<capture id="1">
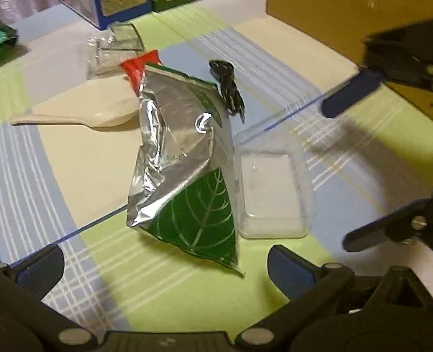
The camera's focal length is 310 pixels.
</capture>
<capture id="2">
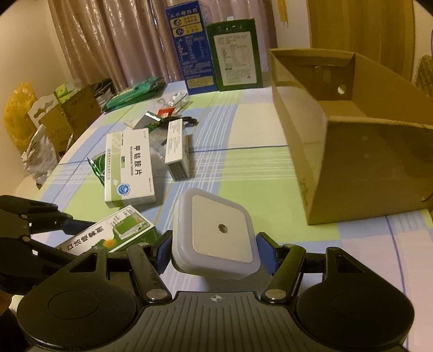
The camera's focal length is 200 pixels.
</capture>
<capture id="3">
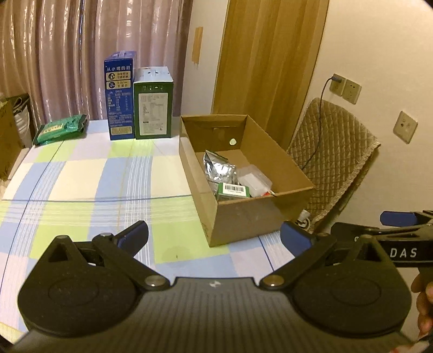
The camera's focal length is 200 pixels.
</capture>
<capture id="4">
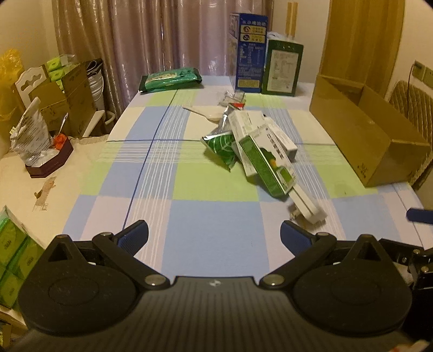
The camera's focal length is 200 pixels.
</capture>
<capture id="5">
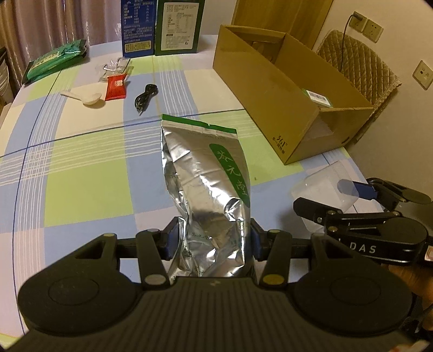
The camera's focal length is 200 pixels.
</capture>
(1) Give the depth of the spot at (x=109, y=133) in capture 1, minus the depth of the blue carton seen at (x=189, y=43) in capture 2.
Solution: -15.5 centimeters.
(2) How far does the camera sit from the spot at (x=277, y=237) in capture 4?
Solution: 28.8 centimeters.
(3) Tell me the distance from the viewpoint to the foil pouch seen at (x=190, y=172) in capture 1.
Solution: 20.6 centimeters.
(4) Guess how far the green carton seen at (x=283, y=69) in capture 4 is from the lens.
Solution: 58.5 centimeters.
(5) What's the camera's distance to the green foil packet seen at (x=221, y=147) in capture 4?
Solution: 39.6 centimeters.
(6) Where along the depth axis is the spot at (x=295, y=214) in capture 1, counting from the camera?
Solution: 24.6 centimeters.
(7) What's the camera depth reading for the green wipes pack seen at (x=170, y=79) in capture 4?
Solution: 64.0 centimeters.
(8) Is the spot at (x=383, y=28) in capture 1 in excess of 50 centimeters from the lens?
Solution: No.
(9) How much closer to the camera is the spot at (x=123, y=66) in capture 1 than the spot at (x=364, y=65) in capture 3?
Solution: 26.0 centimeters.
